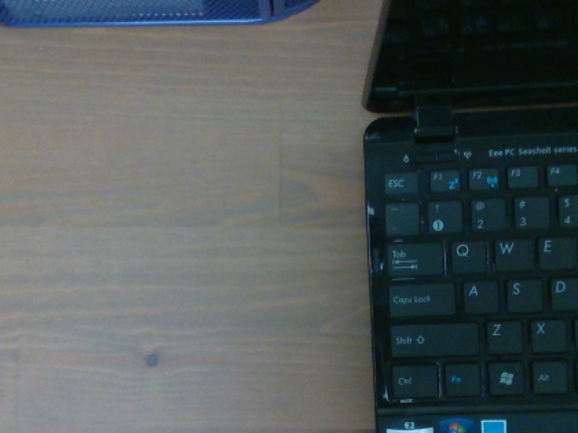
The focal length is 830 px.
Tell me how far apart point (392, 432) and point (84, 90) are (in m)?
0.206

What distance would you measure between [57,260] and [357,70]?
0.162 meters

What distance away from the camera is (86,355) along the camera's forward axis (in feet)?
1.228

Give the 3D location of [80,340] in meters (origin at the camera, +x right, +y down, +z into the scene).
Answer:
(-0.095, 0.056, 0.375)

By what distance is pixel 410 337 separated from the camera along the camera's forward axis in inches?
13.77

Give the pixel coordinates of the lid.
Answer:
(540,8)

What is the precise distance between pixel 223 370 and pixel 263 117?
117mm

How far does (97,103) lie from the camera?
385 millimetres

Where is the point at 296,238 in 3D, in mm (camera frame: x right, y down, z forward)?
(3, 10, 379)

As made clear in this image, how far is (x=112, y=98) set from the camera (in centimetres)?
38.5

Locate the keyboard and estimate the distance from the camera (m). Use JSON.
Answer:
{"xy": [526, 331], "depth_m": 0.349}

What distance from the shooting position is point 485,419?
34.5cm

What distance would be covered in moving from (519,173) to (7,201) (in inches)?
8.95

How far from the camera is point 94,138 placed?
383 millimetres

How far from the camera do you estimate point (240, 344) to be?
375mm

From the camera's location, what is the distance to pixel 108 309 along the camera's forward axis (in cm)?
37.6
